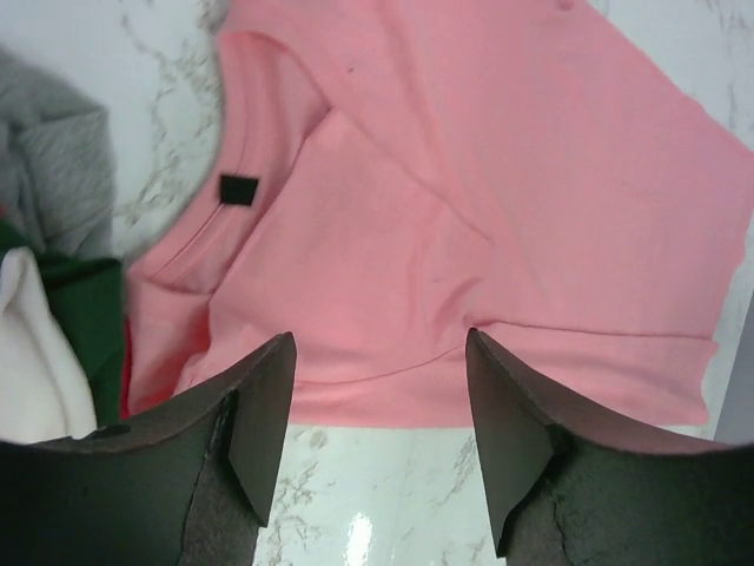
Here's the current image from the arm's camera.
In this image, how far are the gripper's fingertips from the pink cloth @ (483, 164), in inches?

9.0 in

